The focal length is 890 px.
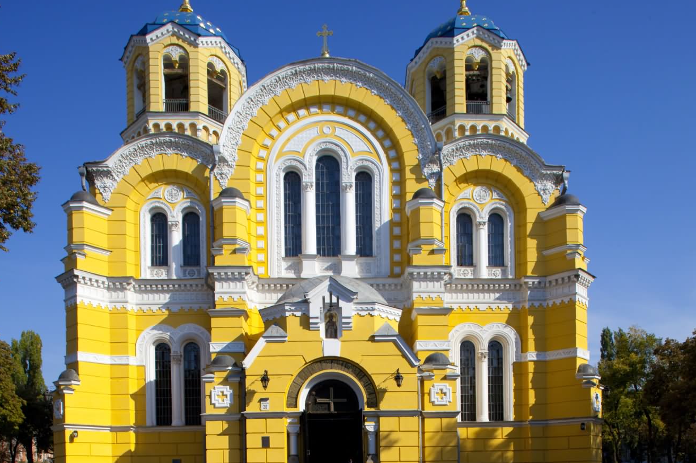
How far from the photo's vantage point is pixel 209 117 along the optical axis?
37.7 metres

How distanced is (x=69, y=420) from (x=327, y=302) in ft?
34.5

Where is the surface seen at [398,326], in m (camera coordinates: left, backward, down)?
(-1.93, -34.07, 3.62)

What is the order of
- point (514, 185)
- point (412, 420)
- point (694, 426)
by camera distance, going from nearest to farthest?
point (412, 420), point (514, 185), point (694, 426)

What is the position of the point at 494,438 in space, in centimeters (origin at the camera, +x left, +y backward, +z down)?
(-571, -3470, 804)

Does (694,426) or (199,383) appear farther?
(694,426)

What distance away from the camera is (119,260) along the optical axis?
34612 mm

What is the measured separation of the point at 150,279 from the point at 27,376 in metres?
35.0

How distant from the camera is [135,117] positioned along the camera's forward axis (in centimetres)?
3846

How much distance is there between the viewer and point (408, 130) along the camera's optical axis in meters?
35.9

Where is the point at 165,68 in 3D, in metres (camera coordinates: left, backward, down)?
(7.89, -38.15, -7.03)

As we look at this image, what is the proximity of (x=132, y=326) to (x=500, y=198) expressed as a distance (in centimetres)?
1566

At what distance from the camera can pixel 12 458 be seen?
55.6 m

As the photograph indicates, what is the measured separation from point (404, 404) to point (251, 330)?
6.92 m

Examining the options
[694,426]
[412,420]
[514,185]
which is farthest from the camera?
[694,426]

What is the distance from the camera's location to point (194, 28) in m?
38.4

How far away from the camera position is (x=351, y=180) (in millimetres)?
35382

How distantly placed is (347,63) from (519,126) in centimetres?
856

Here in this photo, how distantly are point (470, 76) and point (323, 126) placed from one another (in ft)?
25.3

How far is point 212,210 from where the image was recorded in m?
34.6

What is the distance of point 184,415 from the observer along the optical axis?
113ft

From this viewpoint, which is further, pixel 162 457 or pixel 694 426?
pixel 694 426

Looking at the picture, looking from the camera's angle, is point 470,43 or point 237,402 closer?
point 237,402
